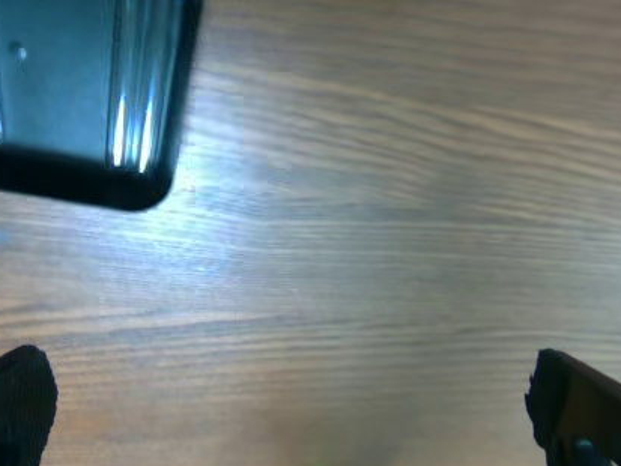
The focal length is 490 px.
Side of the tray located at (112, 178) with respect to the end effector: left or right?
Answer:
Left.
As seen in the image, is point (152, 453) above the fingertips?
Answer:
No.
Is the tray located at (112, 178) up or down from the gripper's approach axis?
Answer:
You'd move down.
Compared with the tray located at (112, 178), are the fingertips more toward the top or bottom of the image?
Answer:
The fingertips are closer to the bottom edge than the tray located at (112, 178).
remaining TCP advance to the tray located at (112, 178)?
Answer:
Something like 0.192 meters.
